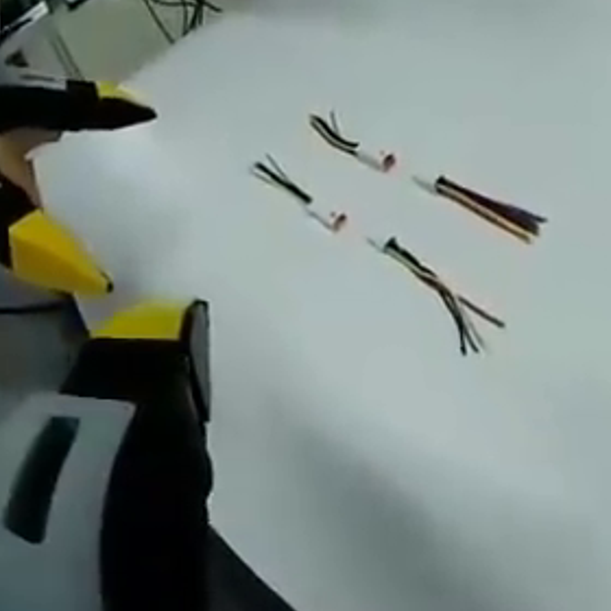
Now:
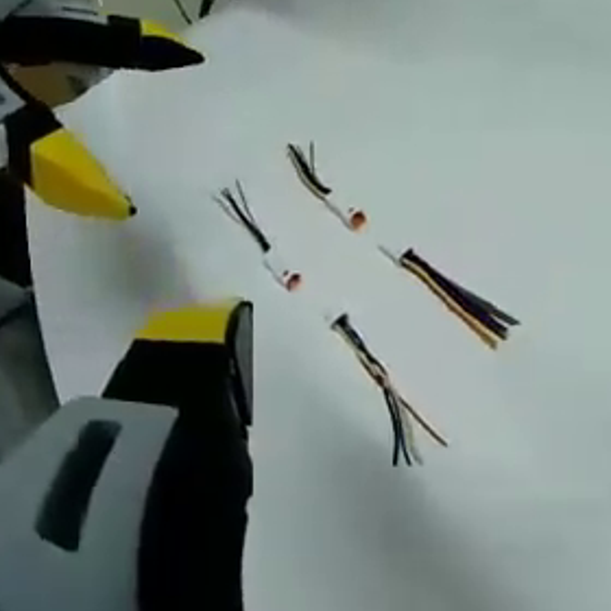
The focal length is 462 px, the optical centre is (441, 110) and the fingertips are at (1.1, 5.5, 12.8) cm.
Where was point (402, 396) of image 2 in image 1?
[458, 294]
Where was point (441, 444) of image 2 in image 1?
[499, 325]
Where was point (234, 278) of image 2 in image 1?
[280, 231]
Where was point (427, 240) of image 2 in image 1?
[453, 169]
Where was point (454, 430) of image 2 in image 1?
[509, 314]
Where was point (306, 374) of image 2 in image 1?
[365, 293]
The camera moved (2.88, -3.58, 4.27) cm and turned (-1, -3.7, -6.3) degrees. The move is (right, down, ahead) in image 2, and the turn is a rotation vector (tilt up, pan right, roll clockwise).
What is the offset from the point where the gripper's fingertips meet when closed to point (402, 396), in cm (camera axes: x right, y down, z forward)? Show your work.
In image 1: (458, 294)
Lens distortion: too large to triangulate
Depth by eye ≈ 17.0 cm
Right of the camera ≈ -1.7 cm
Down from the camera ≈ 12.2 cm
Offset = (right, down, depth) − fingertips = (-1.7, 12.2, 17.0) − (1.1, 5.5, 12.8) = (-2.8, 6.7, 4.2) cm
Between the fingers? no
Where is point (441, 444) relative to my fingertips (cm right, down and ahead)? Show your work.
In image 1: (499, 325)
Lens distortion: too large to triangulate
Depth by eye ≈ 15.1 cm
Right of the camera ≈ 0.0 cm
Down from the camera ≈ 13.5 cm
Offset = (right, down, depth) − fingertips = (0.0, 13.5, 15.1) − (1.1, 5.5, 12.8) = (-1.1, 8.0, 2.3) cm
Between the fingers? no
